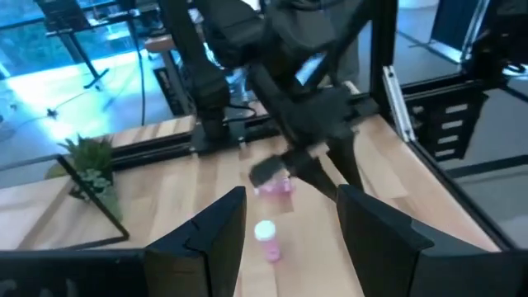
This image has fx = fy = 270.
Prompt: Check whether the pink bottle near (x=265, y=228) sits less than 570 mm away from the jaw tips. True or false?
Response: True

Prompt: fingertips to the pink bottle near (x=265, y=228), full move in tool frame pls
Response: 13 mm left; 149 mm down; 184 mm forward

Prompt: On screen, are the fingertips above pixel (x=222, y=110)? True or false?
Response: False

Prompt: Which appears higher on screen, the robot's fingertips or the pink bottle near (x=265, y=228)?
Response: The robot's fingertips

